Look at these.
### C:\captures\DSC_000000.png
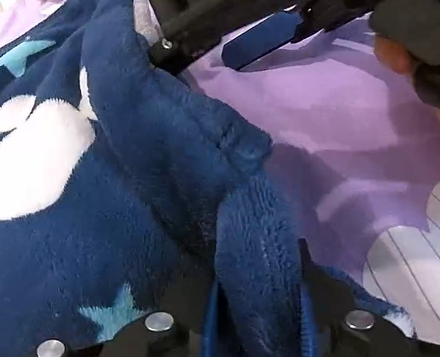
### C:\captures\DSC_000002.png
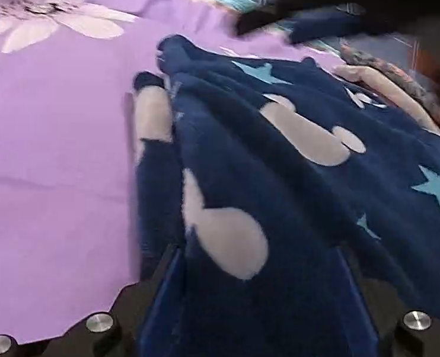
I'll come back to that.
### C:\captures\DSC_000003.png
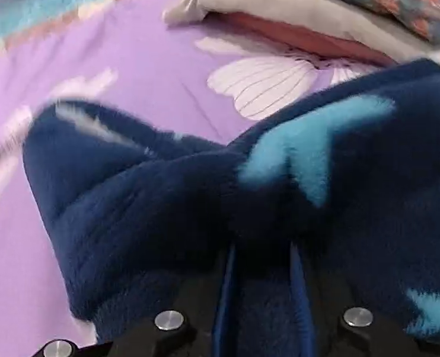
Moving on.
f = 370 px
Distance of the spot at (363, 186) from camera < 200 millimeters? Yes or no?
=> Yes.
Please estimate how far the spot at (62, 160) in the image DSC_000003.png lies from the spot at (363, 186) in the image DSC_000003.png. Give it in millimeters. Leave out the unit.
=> 103
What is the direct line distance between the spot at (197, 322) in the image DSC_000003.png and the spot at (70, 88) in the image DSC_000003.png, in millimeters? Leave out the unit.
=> 362
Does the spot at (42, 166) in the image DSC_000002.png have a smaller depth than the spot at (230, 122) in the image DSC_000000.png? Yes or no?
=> No.
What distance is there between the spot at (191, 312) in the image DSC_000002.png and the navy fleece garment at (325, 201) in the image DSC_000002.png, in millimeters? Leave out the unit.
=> 85
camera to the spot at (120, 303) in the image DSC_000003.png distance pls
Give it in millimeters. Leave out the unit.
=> 101
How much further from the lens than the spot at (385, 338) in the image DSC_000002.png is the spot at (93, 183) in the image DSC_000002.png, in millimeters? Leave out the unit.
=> 123
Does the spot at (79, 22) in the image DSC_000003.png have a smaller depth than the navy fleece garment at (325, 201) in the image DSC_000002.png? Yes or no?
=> No.
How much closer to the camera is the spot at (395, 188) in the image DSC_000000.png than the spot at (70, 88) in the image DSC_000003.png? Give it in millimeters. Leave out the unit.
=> 223
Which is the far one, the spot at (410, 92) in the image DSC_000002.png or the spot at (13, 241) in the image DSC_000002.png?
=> spot at (410, 92) in the image DSC_000002.png
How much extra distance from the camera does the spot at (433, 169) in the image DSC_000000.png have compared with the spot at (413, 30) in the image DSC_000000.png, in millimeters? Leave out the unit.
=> 36
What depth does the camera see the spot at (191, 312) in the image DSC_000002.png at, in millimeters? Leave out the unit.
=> 130
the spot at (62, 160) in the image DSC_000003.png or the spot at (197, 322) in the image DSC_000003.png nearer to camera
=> spot at (197, 322) in the image DSC_000003.png
